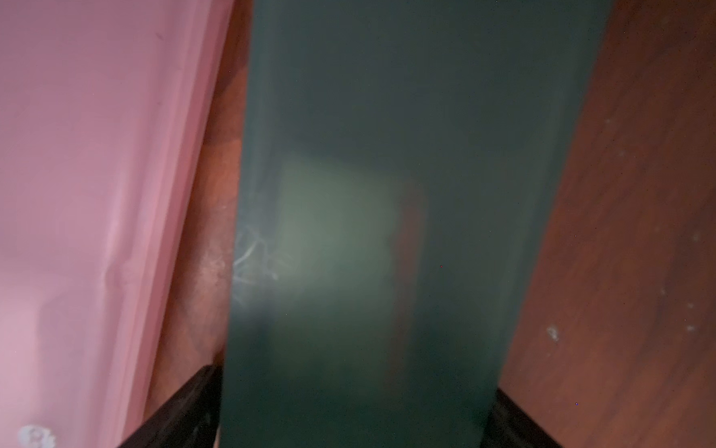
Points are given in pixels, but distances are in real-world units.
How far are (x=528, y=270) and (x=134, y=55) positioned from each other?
0.130 metres

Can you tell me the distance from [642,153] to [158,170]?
14.7 centimetres

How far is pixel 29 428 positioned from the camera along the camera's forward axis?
85 millimetres

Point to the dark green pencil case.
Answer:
(384, 115)

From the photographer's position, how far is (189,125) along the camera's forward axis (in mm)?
75

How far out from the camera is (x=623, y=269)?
9.6 centimetres

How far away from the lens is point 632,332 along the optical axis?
0.100 meters

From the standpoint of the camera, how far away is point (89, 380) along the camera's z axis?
85mm

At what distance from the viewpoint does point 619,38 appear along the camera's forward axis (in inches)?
3.25

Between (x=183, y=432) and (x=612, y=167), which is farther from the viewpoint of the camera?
(x=612, y=167)

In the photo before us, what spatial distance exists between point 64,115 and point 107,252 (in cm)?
3.7

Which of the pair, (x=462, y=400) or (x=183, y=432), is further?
(x=462, y=400)

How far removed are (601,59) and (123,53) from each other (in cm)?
13.4

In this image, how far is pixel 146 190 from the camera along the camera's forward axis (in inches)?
3.01

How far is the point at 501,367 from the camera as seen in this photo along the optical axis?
0.307 feet

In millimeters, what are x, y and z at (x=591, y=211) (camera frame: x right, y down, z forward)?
(75, -4, 92)

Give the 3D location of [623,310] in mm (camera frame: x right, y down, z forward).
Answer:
(91, 28, 98)
